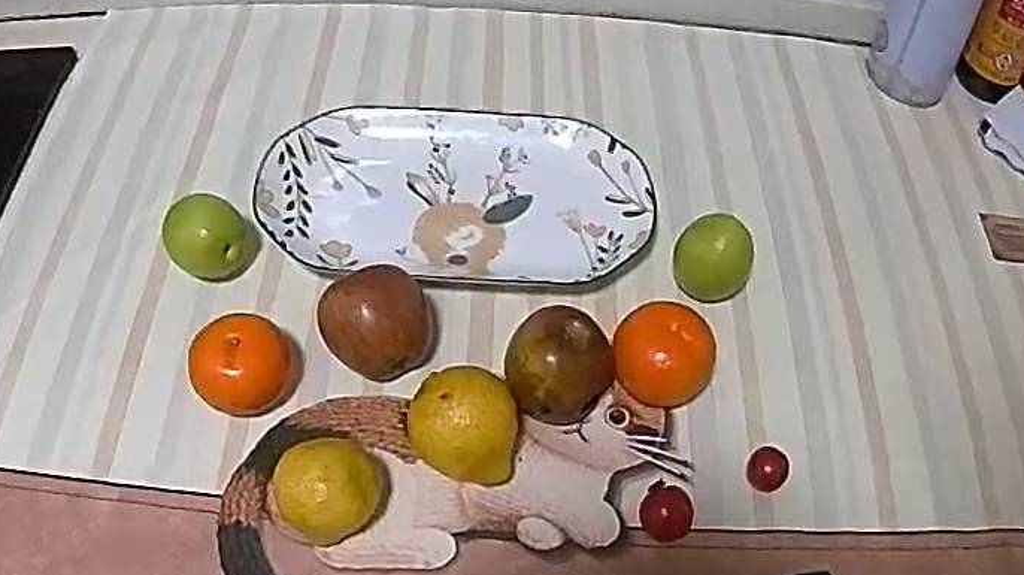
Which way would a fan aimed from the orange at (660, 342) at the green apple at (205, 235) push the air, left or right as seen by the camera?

Left

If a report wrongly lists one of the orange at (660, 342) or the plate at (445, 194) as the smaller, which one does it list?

The plate

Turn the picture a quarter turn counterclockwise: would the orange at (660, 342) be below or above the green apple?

Above

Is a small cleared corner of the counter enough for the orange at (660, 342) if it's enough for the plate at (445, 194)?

Yes

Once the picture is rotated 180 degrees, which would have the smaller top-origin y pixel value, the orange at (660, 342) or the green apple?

The orange

